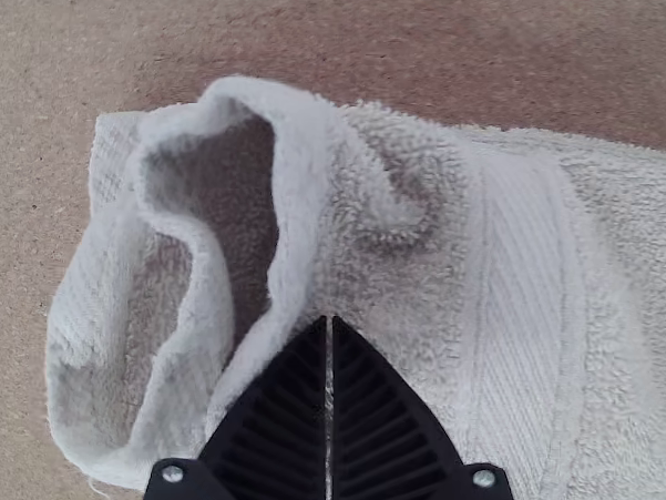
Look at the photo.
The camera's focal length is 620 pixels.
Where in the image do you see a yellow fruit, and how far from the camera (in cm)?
There isn't a yellow fruit in this view.
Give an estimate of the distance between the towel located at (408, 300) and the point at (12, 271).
12.2 centimetres.
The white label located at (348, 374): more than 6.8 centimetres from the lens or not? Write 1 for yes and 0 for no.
I can't tell, because I don't see any white label.
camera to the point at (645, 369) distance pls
16.2 centimetres.
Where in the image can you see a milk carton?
The camera can't see the milk carton from here.
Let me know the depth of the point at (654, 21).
16.5 centimetres.
